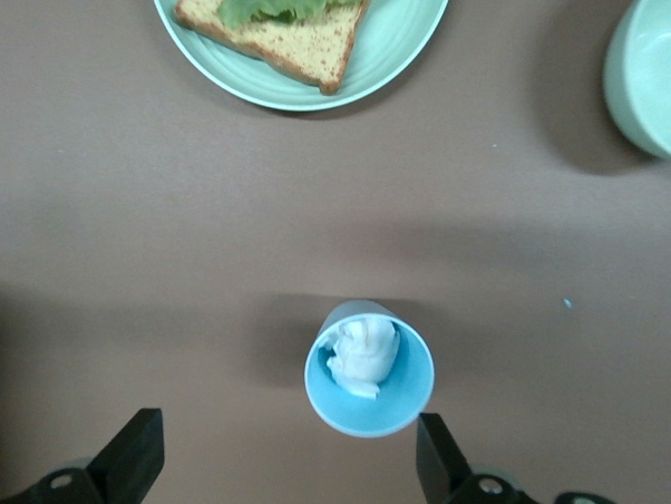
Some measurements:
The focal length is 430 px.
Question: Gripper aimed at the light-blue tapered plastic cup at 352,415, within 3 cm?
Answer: Nope

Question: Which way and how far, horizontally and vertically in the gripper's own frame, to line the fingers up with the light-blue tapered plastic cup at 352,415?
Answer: 3.3 cm right / 4.1 cm down

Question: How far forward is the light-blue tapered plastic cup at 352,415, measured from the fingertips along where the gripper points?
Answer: 11.4 cm

